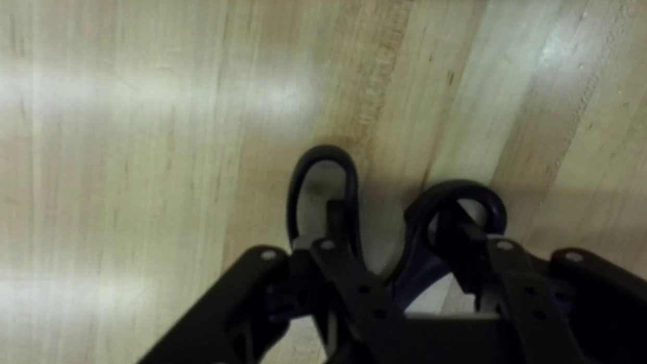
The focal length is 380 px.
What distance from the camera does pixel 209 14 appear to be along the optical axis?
0.469 ft

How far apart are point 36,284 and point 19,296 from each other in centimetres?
1.2

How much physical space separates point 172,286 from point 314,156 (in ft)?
0.30

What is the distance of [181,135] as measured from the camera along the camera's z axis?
0.515ft

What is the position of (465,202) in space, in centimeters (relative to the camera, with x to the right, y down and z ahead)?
(6.1, 0.9, 16.4)

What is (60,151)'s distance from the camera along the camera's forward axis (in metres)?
0.16

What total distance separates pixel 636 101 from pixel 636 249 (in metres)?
0.07

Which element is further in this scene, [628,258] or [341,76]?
[628,258]

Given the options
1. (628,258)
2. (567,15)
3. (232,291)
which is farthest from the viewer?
(628,258)

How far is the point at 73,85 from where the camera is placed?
151 mm

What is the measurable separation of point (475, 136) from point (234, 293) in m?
0.11

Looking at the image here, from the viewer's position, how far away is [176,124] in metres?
0.15

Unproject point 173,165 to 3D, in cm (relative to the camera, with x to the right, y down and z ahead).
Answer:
(-6.3, -0.7, 16.1)

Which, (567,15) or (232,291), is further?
(567,15)

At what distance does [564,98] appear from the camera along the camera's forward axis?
0.15 metres

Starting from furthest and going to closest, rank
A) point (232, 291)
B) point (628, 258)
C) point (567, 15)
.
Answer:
point (628, 258), point (567, 15), point (232, 291)

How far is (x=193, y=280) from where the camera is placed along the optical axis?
179 millimetres

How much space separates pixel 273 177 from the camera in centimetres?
16.3

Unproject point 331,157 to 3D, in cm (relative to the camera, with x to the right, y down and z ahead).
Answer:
(0.3, -1.0, 15.5)

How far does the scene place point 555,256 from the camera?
11.8 cm

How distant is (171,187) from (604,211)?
189 millimetres

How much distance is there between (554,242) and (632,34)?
3.48 inches

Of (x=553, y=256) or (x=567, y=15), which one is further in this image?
(x=567, y=15)
